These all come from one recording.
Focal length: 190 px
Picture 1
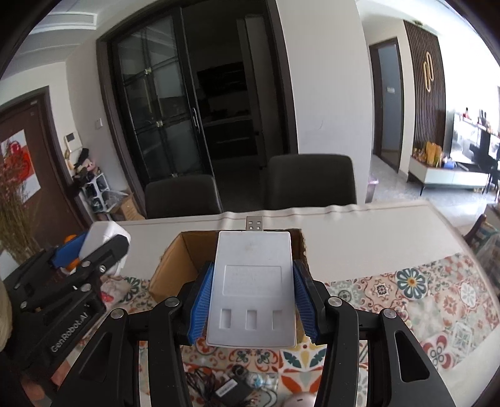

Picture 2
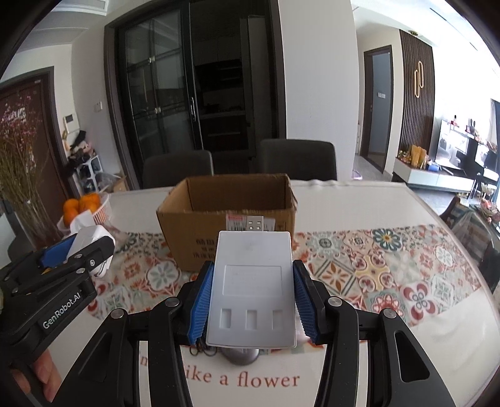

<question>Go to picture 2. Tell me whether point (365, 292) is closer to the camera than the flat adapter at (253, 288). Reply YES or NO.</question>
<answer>NO</answer>
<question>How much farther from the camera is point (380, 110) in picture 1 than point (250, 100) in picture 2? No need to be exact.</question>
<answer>107 centimeters</answer>
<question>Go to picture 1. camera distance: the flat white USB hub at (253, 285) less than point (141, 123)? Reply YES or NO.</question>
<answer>YES</answer>
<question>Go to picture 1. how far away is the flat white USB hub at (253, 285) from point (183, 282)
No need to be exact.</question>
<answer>30 centimeters</answer>
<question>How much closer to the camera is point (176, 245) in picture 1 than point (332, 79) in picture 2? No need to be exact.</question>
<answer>75 centimeters</answer>
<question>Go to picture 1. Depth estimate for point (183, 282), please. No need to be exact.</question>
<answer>35 centimeters</answer>
